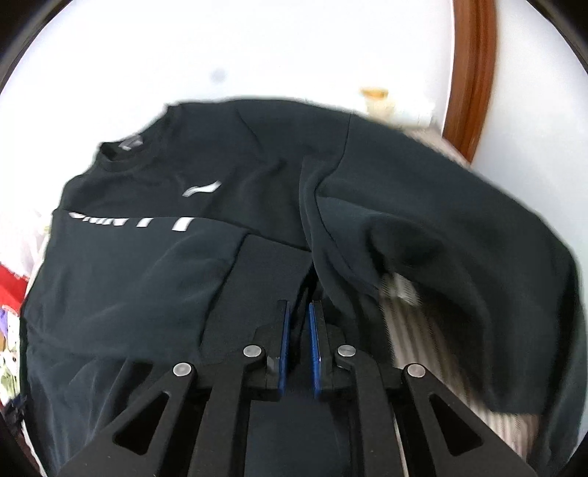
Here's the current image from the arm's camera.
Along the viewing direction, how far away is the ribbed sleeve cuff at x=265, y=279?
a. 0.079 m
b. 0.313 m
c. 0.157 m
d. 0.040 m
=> c.
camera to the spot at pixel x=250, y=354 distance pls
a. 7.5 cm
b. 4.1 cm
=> a.
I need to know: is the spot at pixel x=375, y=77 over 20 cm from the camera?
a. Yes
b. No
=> a.
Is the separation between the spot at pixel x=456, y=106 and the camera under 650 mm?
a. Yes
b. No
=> a.
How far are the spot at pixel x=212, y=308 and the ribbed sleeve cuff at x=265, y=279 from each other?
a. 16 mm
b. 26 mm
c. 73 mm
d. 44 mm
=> d.
